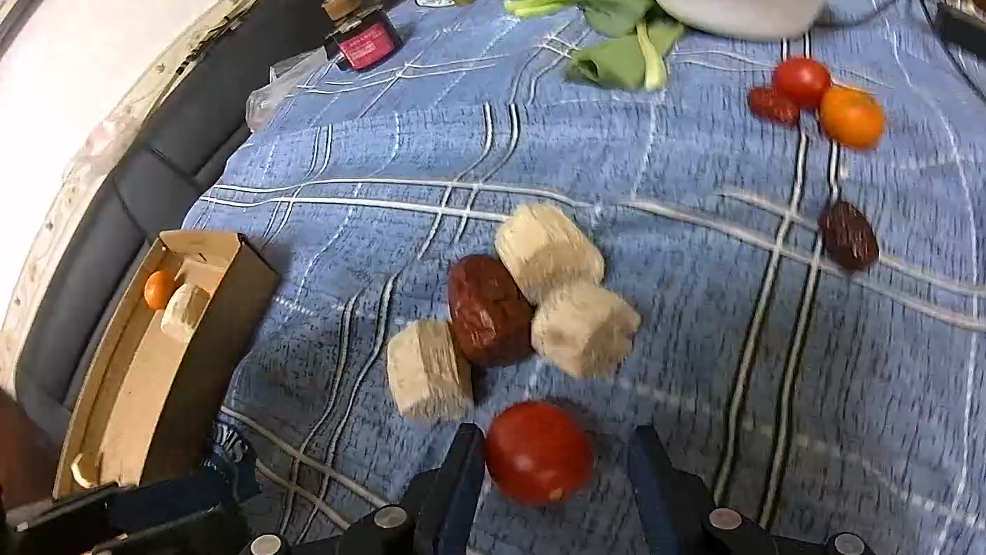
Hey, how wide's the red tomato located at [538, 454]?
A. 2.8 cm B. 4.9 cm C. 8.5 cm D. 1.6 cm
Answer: A
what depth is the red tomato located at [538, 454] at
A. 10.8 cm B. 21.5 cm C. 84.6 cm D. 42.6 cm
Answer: A
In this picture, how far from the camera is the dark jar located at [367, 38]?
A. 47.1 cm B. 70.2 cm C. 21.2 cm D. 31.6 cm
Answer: D
